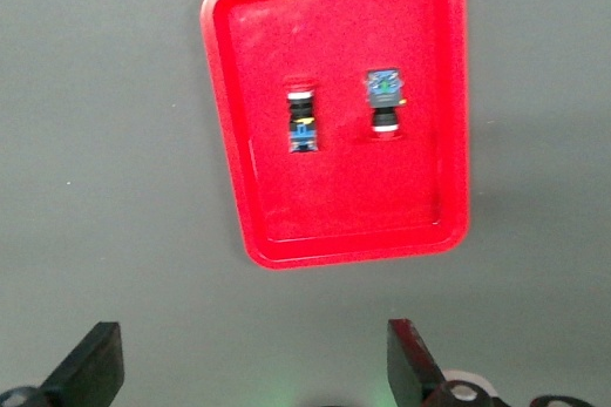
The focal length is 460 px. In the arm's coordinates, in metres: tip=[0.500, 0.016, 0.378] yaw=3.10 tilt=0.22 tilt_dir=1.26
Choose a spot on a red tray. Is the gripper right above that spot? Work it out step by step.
Red tray: at (366, 197)
Going straight down, the gripper lands at: (294, 139)
Gap right in the image ≈ 0.085 m
Gap up in the image ≈ -0.080 m
Image right, in the arm's axes = (cos(yaw), sin(yaw)) = (cos(3.10), sin(3.10)) = (-0.999, 0.042)
Image up, in the arm's axes = (-sin(yaw), cos(yaw)) = (-0.042, -0.999)
Move = gap right * image right + gap up * image up = 0.085 * (-0.999, 0.042) + (-0.080) * (-0.042, -0.999) = (-0.082, 0.083) m
New position = tip + move = (0.500, 0.016) + (-0.082, 0.083) = (0.418, 0.099) m
Length of the move = sqrt((-0.082)^2 + 0.083^2) = 0.117 m
Lined up (within 0.02 m)? 0.117 >= 0.02, so no
